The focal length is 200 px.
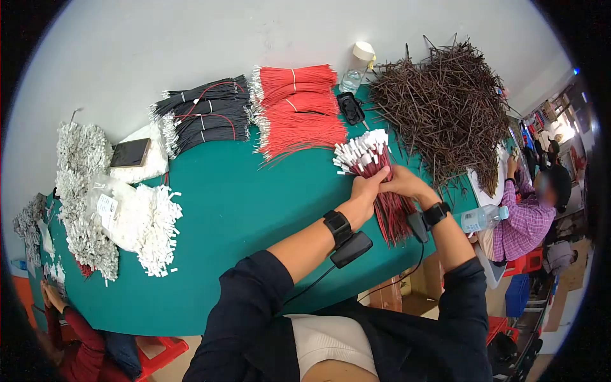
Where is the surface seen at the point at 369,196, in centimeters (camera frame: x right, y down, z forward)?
(12.7, 0.3, 35.0)

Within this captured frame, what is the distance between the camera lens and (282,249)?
12.85 inches

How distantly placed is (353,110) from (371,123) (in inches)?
2.94

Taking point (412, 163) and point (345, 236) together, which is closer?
point (345, 236)

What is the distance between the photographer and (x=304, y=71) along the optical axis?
0.444 metres

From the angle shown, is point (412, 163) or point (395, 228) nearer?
point (395, 228)

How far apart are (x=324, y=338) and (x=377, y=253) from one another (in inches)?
11.34

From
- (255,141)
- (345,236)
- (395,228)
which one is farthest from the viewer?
(255,141)

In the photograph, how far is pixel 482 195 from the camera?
21.51 inches

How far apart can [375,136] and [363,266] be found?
295mm

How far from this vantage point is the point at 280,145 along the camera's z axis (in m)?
0.468

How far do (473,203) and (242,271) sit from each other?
0.778 metres

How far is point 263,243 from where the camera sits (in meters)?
0.418

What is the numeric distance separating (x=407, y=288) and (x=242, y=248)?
1.294 metres

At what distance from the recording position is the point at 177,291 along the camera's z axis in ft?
1.153

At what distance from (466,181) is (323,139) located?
22.38 inches

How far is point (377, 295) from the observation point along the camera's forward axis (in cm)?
101.0

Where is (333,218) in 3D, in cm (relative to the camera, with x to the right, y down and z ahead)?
(5.4, 3.9, 32.4)

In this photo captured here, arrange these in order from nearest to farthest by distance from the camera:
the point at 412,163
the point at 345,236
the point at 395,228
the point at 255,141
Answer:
1. the point at 345,236
2. the point at 395,228
3. the point at 255,141
4. the point at 412,163

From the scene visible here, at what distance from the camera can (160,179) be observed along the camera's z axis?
1.376 ft

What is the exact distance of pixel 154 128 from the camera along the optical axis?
1.317 feet

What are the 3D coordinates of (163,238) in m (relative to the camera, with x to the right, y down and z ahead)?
(-0.325, 0.103, 0.373)
